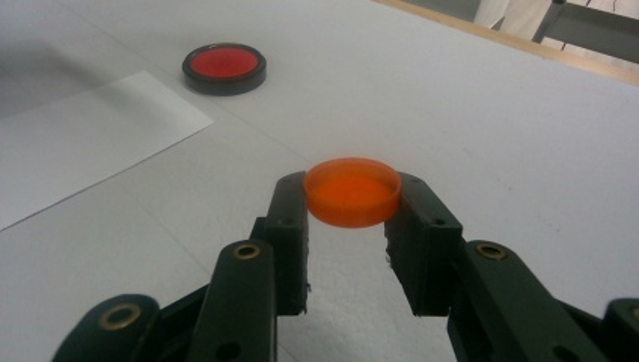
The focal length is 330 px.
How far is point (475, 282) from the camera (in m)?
0.06
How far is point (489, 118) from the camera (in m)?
0.26
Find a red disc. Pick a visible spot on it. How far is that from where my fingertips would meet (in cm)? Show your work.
Where the fingertips would meet: pixel (344, 199), depth ≈ 11.2 cm
Red disc: pixel (225, 68), depth ≈ 26.7 cm
Forward = object depth - fingertip depth = 26.7 - 11.2 = 15.5 cm
Right of the fingertips ≈ -8.5 cm
Down from the fingertips ≈ -9.8 cm
Distance = sqrt(forward^2 + right^2 + down^2) = sqrt(15.5^2 + (-8.5)^2 + (-9.8)^2) = 20.2 cm
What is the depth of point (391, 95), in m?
0.28
